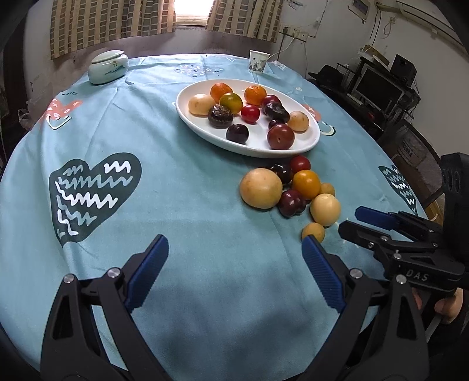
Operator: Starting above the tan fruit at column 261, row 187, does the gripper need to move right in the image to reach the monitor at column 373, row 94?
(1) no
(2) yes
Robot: (2)
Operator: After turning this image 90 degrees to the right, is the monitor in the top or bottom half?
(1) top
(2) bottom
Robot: (2)
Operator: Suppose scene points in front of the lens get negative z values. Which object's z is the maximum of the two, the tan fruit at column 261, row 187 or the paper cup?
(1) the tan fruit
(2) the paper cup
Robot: (1)
